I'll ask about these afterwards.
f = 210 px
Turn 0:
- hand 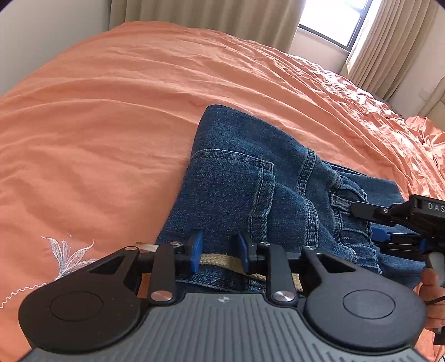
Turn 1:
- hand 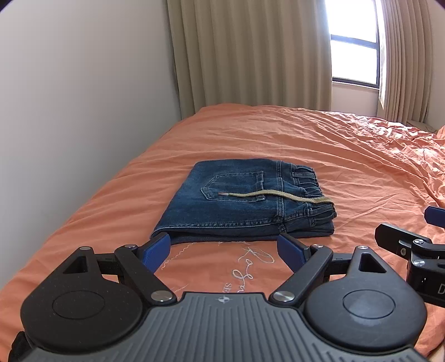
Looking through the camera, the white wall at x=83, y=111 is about 33.9 inches away.
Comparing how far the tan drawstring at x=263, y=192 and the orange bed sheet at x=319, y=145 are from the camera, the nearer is the tan drawstring.
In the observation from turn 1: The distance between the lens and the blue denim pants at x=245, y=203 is 14.7 inches.
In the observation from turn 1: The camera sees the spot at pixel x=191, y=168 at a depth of 23.0 inches.
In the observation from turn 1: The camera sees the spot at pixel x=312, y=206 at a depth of 14.3 inches.
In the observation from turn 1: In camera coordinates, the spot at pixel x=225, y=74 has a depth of 64.0 inches.
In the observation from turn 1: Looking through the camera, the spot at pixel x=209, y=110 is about 44.2 inches away.
